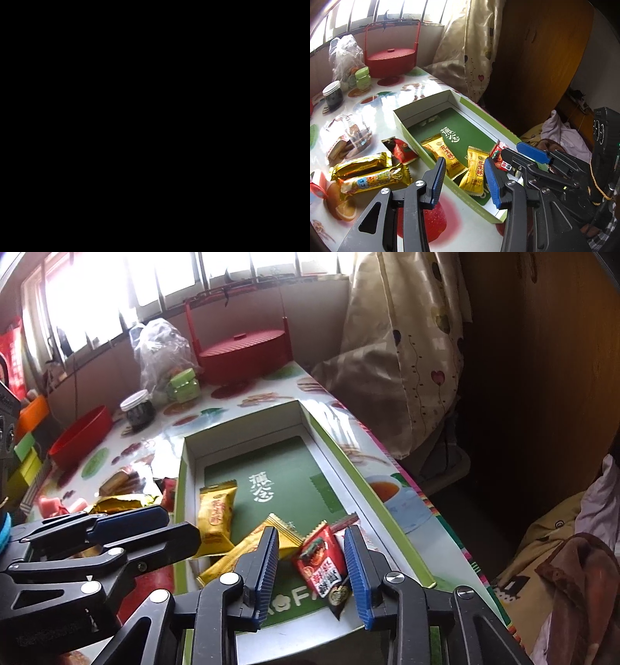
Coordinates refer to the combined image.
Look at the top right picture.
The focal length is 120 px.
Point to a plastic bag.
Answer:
(345, 54)

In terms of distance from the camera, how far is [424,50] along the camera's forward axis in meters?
0.57

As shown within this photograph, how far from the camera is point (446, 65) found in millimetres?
584

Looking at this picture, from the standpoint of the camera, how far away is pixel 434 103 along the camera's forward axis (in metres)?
0.26

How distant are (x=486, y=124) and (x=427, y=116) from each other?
12.6cm

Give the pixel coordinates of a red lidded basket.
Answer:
(391, 56)

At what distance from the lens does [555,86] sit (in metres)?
0.61

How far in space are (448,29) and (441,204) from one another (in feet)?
2.67

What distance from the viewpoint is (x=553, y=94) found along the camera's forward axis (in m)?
0.65

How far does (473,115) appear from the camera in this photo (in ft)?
0.86

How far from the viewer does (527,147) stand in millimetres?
163

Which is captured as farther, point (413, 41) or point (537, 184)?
point (413, 41)

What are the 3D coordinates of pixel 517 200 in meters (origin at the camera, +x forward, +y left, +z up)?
(0.058, -0.033, -0.043)

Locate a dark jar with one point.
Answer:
(333, 96)

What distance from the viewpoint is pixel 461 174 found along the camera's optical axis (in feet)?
0.57

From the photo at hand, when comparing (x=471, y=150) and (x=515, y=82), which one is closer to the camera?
(x=471, y=150)

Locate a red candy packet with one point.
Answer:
(501, 155)

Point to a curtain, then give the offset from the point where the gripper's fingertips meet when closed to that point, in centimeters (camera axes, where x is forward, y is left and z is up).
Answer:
(475, 48), offset (41.8, -6.1, 48.7)

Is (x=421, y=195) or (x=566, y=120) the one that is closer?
(x=421, y=195)

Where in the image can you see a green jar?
(362, 78)

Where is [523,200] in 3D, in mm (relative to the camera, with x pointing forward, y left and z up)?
(57, -37, -43)

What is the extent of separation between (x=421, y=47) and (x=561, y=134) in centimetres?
120.7

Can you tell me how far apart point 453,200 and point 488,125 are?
16.3 centimetres
